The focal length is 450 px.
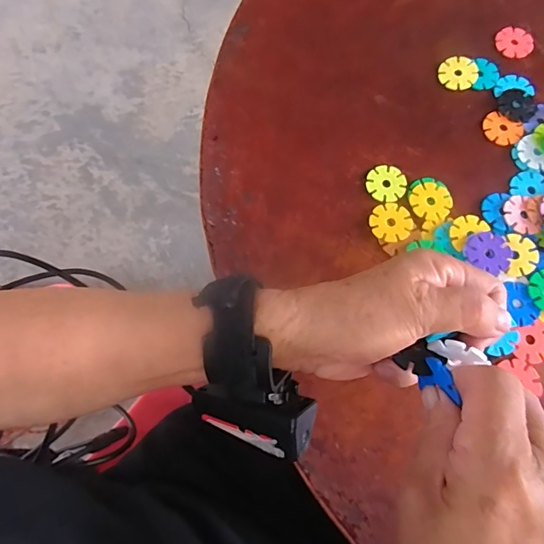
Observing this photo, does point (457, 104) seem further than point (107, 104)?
No

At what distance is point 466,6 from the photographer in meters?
0.400

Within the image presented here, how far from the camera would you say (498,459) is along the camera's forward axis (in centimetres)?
16.0

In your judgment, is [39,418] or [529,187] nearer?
[39,418]

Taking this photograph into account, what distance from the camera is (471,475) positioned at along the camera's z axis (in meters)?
0.162

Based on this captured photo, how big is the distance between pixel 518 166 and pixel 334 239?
16.2 centimetres

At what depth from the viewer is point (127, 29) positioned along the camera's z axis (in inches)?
41.43

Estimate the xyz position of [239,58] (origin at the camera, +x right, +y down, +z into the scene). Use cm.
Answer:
(-2.8, -19.0, 39.3)

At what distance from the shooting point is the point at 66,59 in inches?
40.47

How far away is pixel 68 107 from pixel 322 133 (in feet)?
2.807

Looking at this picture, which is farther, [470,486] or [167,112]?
[167,112]

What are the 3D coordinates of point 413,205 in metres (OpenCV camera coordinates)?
(0.110, -0.052, 0.348)

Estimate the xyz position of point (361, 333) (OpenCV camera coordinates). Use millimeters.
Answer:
(43, 29, 217)

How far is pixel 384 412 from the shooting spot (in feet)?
1.004

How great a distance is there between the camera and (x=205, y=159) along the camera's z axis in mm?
365

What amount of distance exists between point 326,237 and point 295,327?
0.136m

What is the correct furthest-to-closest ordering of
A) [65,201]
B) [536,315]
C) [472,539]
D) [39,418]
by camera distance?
[65,201] > [536,315] > [39,418] > [472,539]

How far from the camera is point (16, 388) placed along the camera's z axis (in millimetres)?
229

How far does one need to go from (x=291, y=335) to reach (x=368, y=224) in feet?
0.502

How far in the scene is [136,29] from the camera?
1.053 m

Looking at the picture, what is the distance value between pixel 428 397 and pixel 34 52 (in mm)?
1185

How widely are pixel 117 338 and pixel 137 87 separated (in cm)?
93.3

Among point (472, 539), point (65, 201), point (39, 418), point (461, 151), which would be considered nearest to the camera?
point (472, 539)
